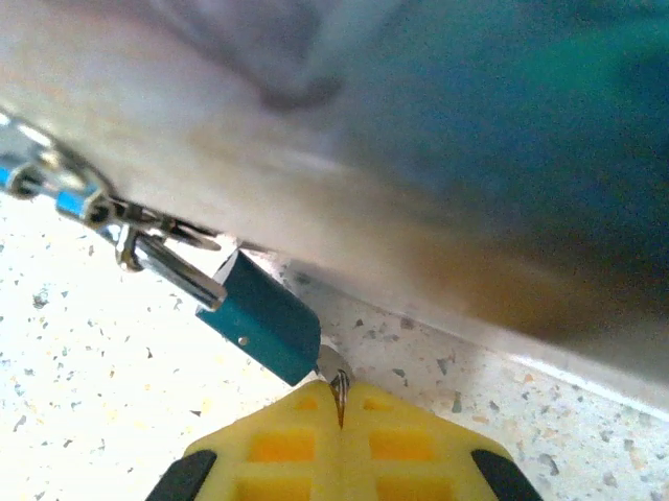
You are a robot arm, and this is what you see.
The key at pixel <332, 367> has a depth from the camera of 0.097 meters.
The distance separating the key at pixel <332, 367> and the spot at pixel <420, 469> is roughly 0.040 meters.
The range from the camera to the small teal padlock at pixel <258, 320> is 0.078 meters.
